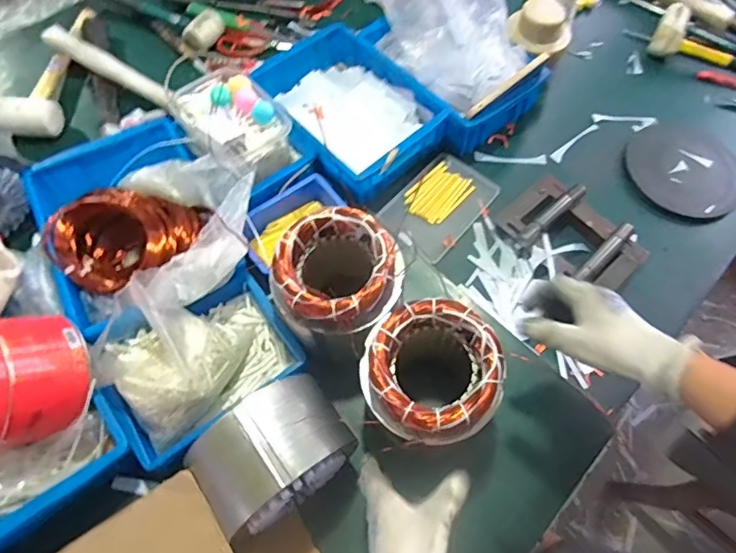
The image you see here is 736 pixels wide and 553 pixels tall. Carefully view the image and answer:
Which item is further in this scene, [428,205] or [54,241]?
[428,205]

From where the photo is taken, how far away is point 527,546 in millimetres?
591

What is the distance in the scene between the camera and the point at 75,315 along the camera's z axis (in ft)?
2.094

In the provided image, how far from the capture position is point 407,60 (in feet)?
2.803

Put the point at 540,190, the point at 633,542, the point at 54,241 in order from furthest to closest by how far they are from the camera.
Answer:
the point at 633,542, the point at 540,190, the point at 54,241

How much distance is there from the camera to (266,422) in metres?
0.528

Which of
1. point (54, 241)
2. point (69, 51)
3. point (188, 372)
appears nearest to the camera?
point (188, 372)

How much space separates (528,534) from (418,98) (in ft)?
2.035

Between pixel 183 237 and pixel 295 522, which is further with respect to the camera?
pixel 183 237

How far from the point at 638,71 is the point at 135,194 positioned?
910mm

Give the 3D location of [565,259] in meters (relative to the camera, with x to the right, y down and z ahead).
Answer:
(0.291, -0.025, 0.738)

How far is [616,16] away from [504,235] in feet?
2.031

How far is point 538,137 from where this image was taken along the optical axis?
3.201 ft

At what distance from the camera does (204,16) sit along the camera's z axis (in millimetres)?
934

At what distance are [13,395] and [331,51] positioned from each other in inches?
26.65

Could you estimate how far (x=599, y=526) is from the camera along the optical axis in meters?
1.324

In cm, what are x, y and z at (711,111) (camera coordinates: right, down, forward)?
(65.7, -31.4, 92.2)

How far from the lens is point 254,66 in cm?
94.5

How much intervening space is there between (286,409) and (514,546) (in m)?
0.306

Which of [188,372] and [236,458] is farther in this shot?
[188,372]

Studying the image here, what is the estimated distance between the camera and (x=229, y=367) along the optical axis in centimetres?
62.0

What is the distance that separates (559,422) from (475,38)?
0.609 m

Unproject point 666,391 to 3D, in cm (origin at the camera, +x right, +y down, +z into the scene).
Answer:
(25.0, 9.6, 41.6)
